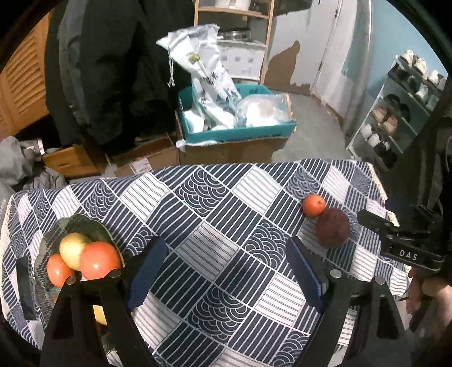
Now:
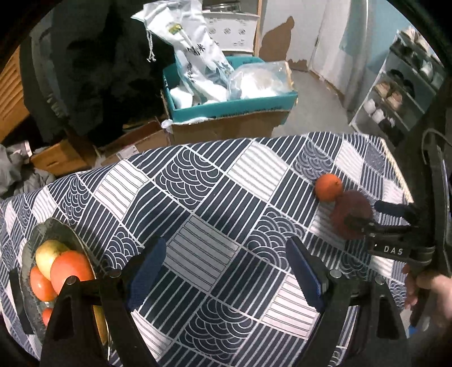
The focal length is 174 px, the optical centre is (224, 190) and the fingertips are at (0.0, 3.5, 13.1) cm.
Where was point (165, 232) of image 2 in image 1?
[182, 233]
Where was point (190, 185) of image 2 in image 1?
[203, 198]
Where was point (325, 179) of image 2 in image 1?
[311, 199]
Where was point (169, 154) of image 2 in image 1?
[187, 172]
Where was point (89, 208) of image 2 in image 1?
[114, 209]
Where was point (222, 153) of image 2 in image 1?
[229, 174]
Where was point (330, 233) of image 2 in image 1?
[314, 243]
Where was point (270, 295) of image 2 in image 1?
[262, 288]
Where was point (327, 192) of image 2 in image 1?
[312, 209]
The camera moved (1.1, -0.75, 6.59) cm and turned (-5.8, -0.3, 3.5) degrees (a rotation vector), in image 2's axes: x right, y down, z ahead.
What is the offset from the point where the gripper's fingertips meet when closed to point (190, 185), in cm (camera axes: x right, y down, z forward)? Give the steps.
Same point in image 1: (203, 198)
Lens distortion: small
Corrected for the turn = (203, 198) rotated by (5.8, 0.3, -3.5) degrees = (204, 182)
Parallax in x = 204 - 190 = 14 px
Pixels from centre = 204 - 224 = -20 px
Depth = (focal length * move right - pixels from centre * move ahead) / parallax = (174 * 1.1 - (-20) * 6.59) / 14 = (191.4 - (-131.8)) / 14 = 323.2 / 14 = 23.1 cm
Right of the camera = (x - centre x) * depth / focal length = (190 - 224) * 23.1 / 174 = -4.5 cm
Down from the camera = (y - centre y) * depth / focal length = (185 - 190) * 23.1 / 174 = -0.7 cm
Offset = (right, down, depth) - fingertips = (-4.5, -0.7, 23.1) - (0.0, 3.5, 13.1) = (-4.5, -4.2, 10.0) cm
If I closed now, would that point be between the fingertips? no
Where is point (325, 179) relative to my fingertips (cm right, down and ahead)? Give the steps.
Same point in image 1: (311, 199)
Lens distortion: too large to triangulate
Estimated depth ≈ 23.0 cm
Right of the camera ≈ 15.1 cm
Down from the camera ≈ -1.6 cm
Offset = (right, down, depth) - fingertips = (15.1, -1.6, 23.0) - (0.0, 3.5, 13.1) = (15.1, -5.1, 9.9) cm
If I closed now, would that point be between the fingertips? no
